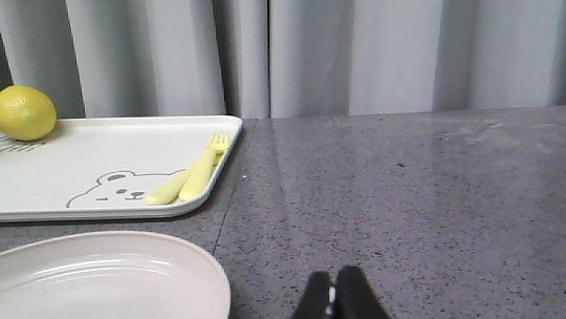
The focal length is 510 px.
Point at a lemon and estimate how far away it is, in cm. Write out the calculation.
Location: (26, 112)
Edges: (28, 86), (28, 141)
Span in pixels = 141 - 86 = 55 px
Actual span ≈ 6.5 cm
Depth = focal length * actual span / span in pixels = 510 * 6.5 / 55 = 60.3 cm
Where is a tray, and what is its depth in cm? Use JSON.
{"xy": [73, 173], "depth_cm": 53.7}
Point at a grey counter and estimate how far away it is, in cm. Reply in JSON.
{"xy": [471, 232], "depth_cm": 41.2}
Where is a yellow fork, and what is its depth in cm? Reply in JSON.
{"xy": [201, 175], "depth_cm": 49.7}
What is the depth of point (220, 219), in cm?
44.4
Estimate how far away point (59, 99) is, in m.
0.732
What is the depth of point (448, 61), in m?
0.717
